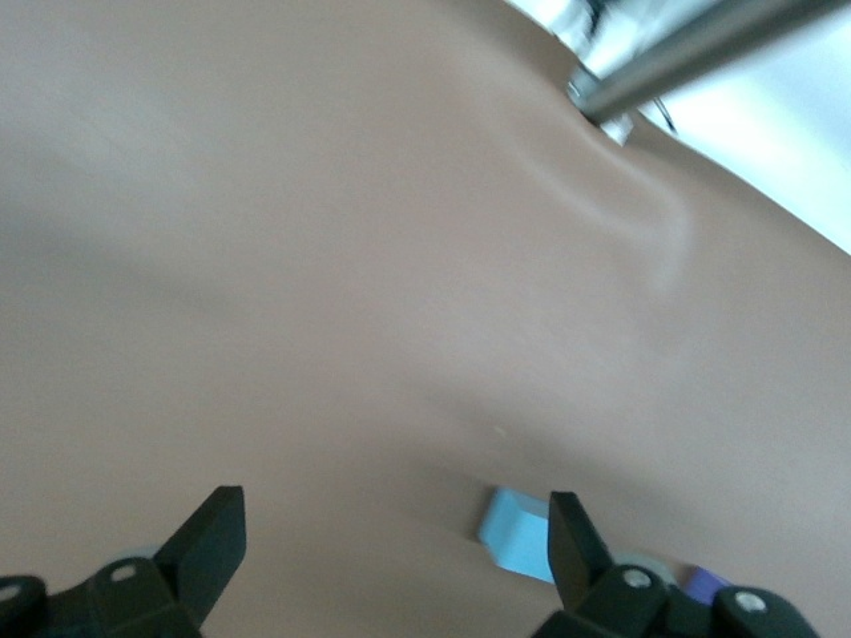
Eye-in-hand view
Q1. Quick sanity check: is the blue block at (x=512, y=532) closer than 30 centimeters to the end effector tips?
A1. No.

